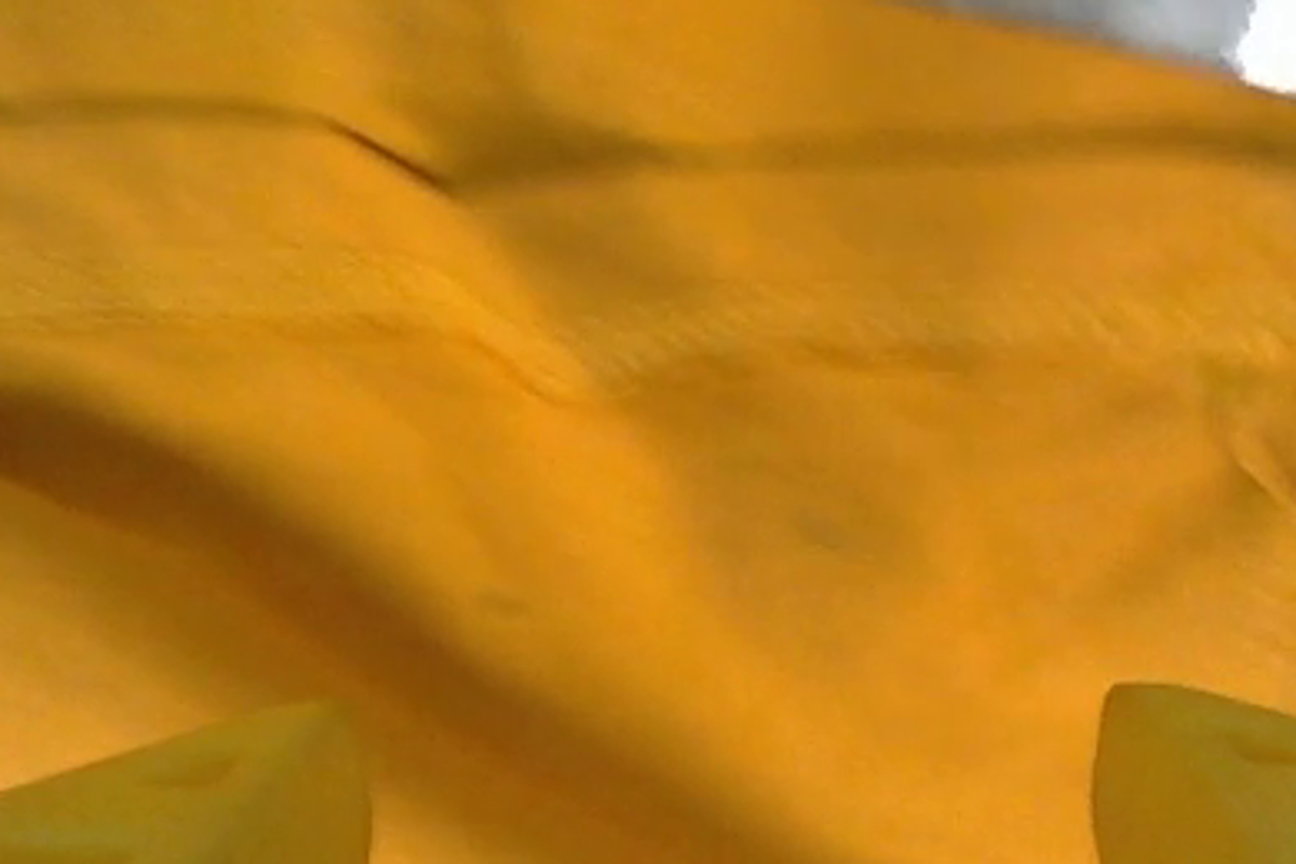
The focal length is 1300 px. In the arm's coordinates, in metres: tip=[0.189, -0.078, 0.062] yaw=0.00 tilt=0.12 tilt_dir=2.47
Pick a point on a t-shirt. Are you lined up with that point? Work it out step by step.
T-shirt: at (649, 397)
Spot straight below the gripper: (771, 421)
Offset right in the picture ≈ -0.013 m
Offset up in the picture ≈ 0.003 m
Picture right, in the arm's axes = (cos(yaw), sin(yaw)) = (cos(0.00), sin(0.00)) = (1.000, 0.000)
Picture up, in the arm's axes = (-sin(yaw), cos(yaw)) = (0.000, 1.000)
Move = offset right × picture right + offset up × picture up = -0.013 × (1.000, 0.000) + 0.003 × (0.000, 1.000) = (-0.013, 0.003) m
Goal = tip + move = (0.189, -0.078) + (-0.013, 0.003) = (0.176, -0.075) m
Length of the move = √((-0.013)² + 0.003²) = 0.013 m
Lined up (within 0.02 m)? 0.013 < 0.02, so yes
